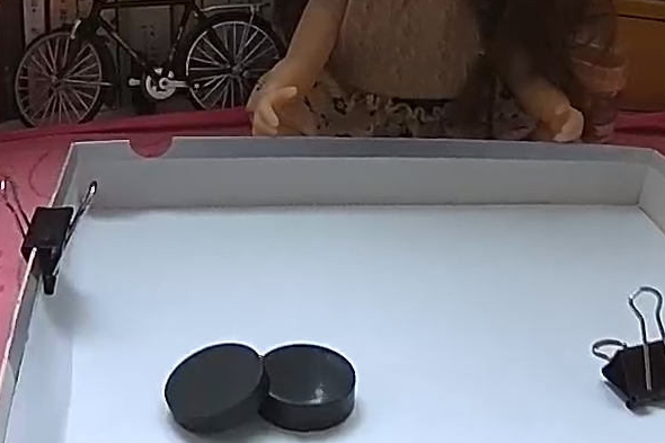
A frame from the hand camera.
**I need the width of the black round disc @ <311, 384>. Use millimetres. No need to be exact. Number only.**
29

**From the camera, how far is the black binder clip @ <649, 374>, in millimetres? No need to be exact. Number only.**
303

